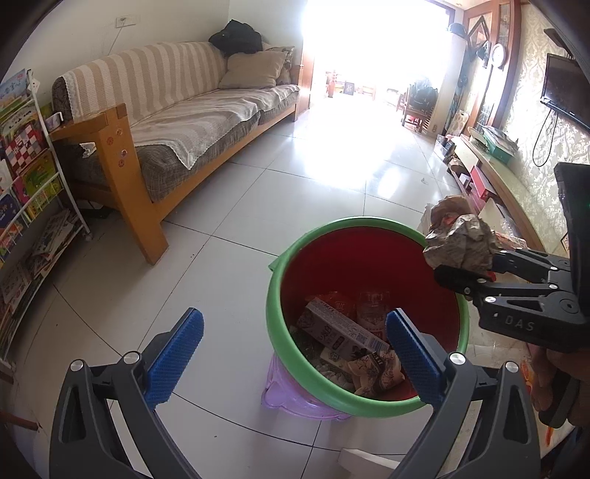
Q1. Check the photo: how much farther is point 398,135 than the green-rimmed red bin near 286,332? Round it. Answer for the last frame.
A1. Roughly 2.0 m

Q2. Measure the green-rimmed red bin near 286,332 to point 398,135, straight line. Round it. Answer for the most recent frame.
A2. Roughly 2.7 m

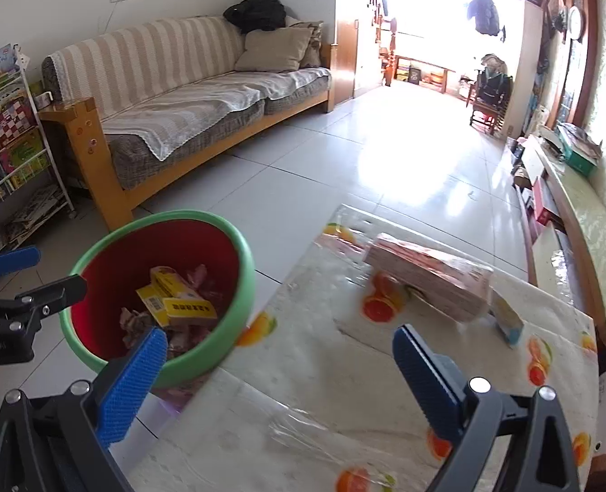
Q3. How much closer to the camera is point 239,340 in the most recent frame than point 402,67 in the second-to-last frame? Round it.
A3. 2.6 m

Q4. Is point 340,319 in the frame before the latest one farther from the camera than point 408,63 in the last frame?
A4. No

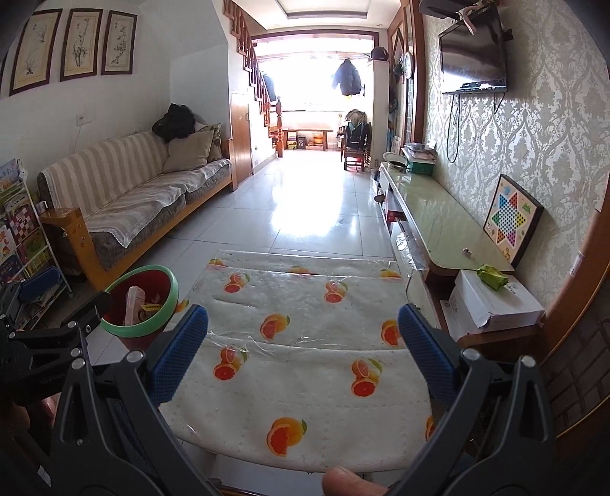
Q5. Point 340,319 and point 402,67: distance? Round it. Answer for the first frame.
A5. Roughly 4.7 m

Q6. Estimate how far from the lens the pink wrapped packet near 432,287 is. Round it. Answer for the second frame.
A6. Roughly 0.3 m

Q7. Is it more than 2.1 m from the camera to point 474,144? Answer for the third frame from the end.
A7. No

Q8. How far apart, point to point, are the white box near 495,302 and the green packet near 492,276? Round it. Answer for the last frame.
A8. Roughly 0.1 m

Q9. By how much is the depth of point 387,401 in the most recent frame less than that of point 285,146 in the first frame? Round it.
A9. 1.2 m

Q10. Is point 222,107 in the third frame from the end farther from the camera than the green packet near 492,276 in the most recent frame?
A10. Yes

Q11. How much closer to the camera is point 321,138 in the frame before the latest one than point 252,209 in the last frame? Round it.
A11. 0.4 m

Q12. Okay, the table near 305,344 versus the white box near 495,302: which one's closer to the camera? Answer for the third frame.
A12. The table

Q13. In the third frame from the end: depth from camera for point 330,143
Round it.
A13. Roughly 1.6 m

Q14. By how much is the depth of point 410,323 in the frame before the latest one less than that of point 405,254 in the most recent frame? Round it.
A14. 0.7 m

